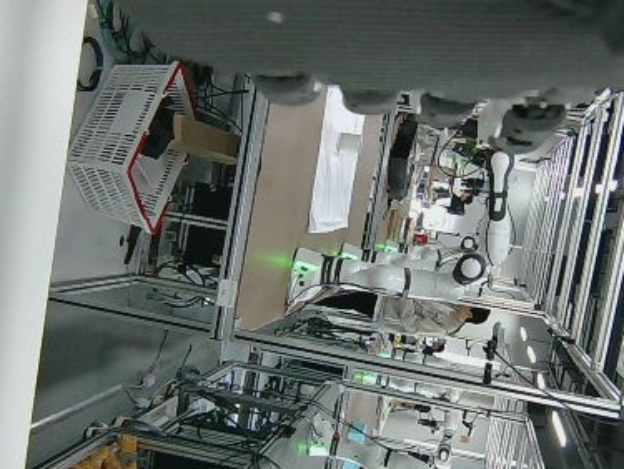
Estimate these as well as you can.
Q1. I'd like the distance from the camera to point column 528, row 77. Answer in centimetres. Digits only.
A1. 11

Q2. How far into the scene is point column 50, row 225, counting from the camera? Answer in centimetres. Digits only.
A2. 108

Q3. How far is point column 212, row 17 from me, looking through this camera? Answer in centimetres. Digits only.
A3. 11

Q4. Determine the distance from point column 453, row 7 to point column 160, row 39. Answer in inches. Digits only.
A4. 2

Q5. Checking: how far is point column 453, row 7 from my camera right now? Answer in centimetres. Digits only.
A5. 10

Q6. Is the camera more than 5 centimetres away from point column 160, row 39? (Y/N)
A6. Y

